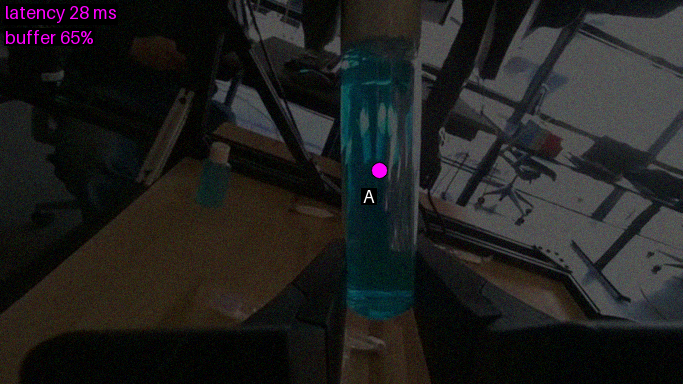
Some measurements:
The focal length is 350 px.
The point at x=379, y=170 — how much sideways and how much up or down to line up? 0.3 centimeters to the left and 3.0 centimeters up
